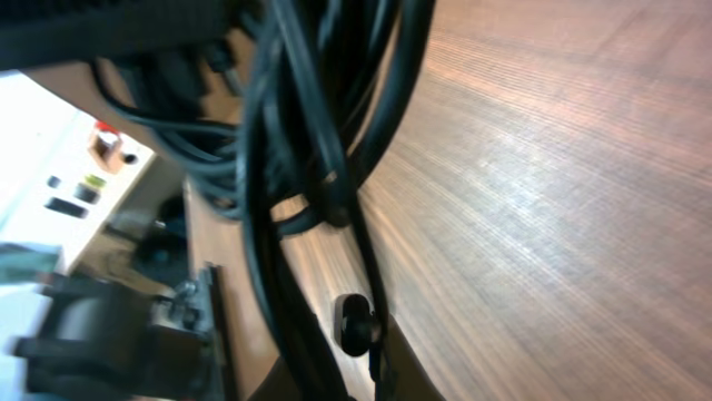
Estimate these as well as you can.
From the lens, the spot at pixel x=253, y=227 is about 6.9 centimeters away.
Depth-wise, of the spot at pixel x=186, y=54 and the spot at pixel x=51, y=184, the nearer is the spot at pixel x=186, y=54.
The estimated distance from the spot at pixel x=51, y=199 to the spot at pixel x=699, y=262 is 239.2 centimeters.
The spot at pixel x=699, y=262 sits 17.0 centimeters from the camera.
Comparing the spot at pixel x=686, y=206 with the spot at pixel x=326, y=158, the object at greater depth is the spot at pixel x=686, y=206.
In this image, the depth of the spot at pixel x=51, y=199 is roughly 183.9 centimeters.
